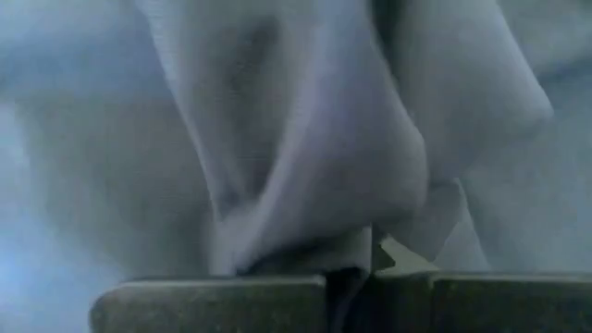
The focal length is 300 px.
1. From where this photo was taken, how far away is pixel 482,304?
1.4 in.
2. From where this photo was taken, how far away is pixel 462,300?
1.3 in.
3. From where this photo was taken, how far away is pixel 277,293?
1.3 in.
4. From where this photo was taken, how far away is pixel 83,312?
3.9 in.
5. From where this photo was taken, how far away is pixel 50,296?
3.8 in.
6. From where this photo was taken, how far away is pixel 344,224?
3.2 in.
